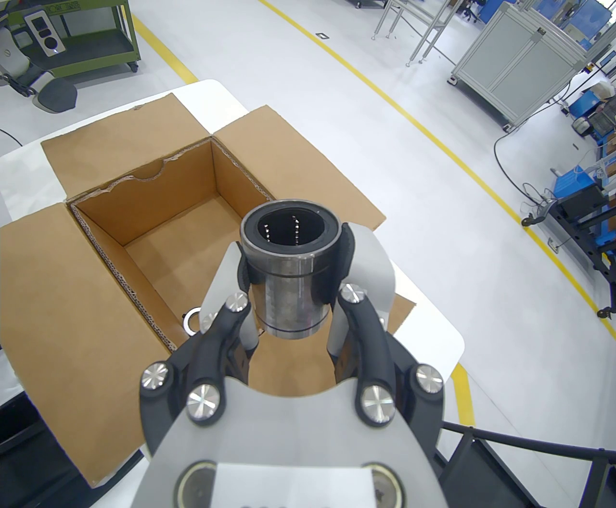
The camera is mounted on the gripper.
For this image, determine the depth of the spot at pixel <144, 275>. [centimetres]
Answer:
The camera is 42.0 cm from the spot at pixel <144, 275>.
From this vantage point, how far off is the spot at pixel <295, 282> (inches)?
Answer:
Roughly 4.1 in.
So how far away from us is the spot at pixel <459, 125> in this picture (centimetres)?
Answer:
I'd say 220.2 cm.
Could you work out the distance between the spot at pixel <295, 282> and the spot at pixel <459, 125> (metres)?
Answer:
I'd say 2.948 m.
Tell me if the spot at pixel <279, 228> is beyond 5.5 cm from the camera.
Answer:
Yes
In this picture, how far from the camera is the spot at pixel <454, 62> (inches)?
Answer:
Close to 116.0 in.
